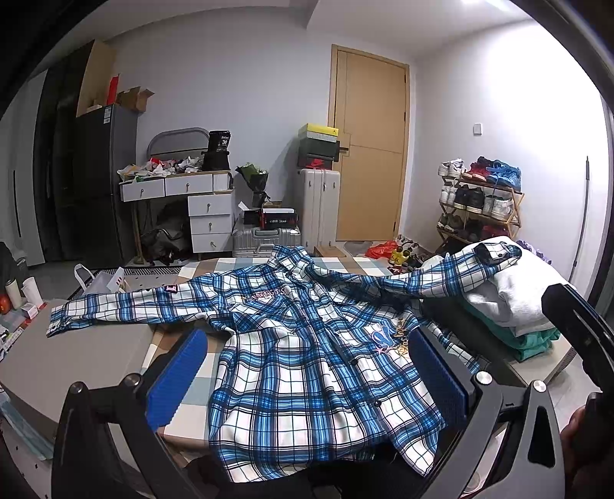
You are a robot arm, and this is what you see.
Could you figure out which of the point at x=214, y=324 and the point at x=433, y=127 is farther away?
Answer: Of the point at x=214, y=324 and the point at x=433, y=127, the more distant from the viewpoint is the point at x=433, y=127.
Could you figure out which of the point at x=191, y=207 and the point at x=298, y=403 is farther away?
Answer: Of the point at x=191, y=207 and the point at x=298, y=403, the more distant from the viewpoint is the point at x=191, y=207.
Could you figure out which of the point at x=233, y=199 and the point at x=390, y=211 is farther away?
Answer: Of the point at x=233, y=199 and the point at x=390, y=211, the more distant from the viewpoint is the point at x=390, y=211.
Give me the depth of the point at x=263, y=84.
Answer: In this image, the depth of the point at x=263, y=84 is roughly 1.55 m.
Checking: how far is the point at x=390, y=211 from the point at x=214, y=324?
Answer: The Euclidean distance from the point at x=390, y=211 to the point at x=214, y=324 measures 2.23 m.
Give the 3D distance separating the point at x=191, y=207 and the point at x=298, y=403.
Answer: The distance of the point at x=191, y=207 from the point at x=298, y=403 is about 1.54 m.
